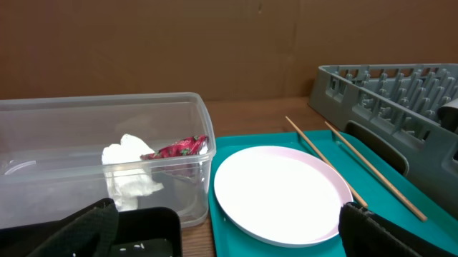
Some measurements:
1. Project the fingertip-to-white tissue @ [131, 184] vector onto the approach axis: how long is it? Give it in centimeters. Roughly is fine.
12
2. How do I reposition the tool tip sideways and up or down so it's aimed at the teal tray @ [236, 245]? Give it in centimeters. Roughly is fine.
1 right, 16 down
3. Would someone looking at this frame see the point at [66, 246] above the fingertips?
no
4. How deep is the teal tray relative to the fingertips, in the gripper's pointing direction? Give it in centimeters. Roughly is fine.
11
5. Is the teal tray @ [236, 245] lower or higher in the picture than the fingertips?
lower
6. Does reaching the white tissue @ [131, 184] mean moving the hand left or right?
left
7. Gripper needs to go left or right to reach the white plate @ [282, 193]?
right
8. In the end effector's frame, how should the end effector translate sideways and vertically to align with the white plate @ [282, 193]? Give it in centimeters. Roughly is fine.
7 right, 16 down
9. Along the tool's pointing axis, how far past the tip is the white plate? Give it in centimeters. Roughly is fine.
19
